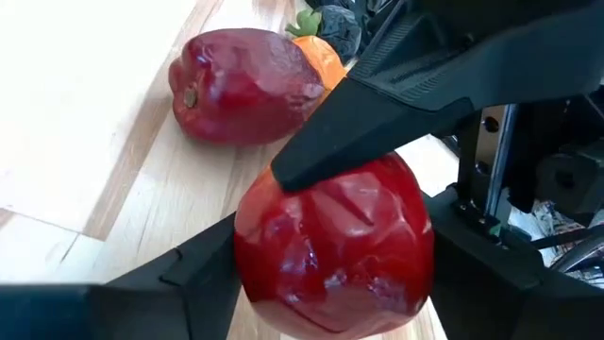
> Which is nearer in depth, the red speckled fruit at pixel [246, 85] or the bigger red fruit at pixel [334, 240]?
The bigger red fruit is the nearer one.
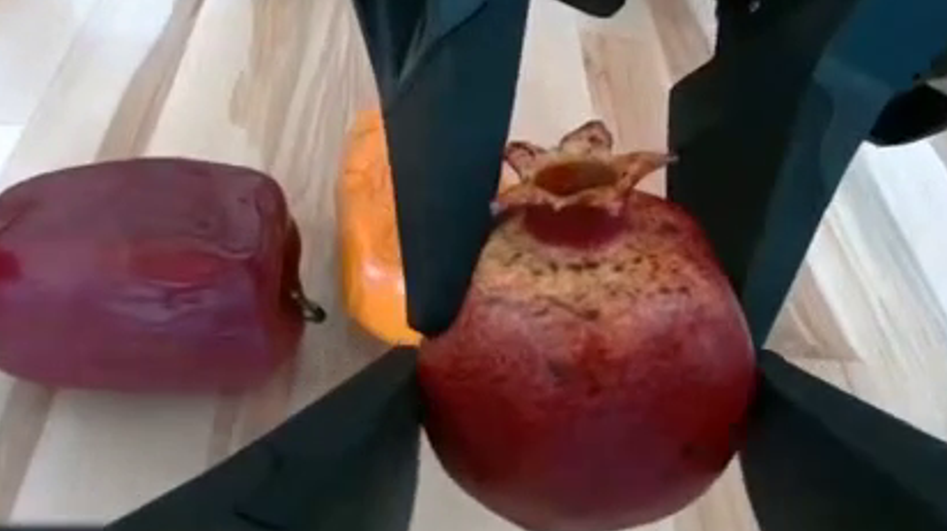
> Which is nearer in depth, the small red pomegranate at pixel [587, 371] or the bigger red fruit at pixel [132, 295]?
The small red pomegranate is the nearer one.
